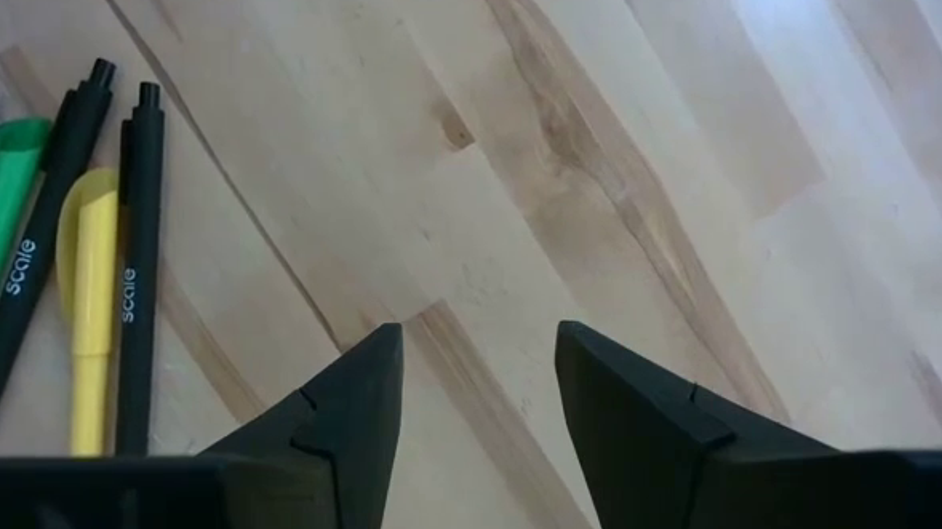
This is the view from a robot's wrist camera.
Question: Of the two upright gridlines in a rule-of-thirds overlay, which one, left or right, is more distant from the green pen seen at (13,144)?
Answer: right

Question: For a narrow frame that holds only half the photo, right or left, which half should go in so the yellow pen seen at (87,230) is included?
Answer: left

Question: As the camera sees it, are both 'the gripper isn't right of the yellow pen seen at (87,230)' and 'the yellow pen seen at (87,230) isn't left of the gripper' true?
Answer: no

